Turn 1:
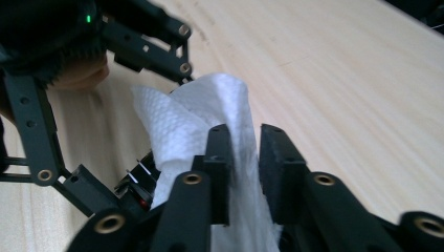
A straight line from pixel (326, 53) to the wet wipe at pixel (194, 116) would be 9.3 in long.
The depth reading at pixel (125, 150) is 6.7 in.
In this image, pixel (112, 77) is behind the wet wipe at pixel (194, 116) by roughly 4.3 in.
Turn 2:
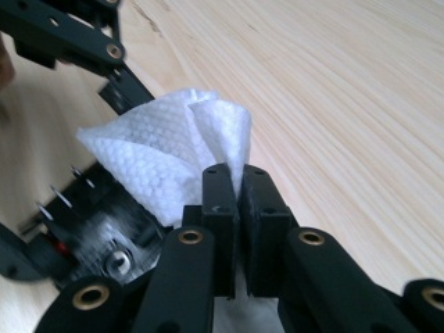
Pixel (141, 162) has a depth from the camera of 3.6 in.
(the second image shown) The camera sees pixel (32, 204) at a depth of 5.7 in.
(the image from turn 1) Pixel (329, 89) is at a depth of 9.2 in.
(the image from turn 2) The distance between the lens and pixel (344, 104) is 8.8 in.
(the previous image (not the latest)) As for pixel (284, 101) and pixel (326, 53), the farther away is pixel (326, 53).
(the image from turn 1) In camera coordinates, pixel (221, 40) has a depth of 10.5 in.
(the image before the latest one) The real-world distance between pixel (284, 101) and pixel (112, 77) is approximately 6.4 in.
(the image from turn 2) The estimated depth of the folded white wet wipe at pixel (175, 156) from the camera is 3.8 in.
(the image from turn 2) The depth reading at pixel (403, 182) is 7.3 in.
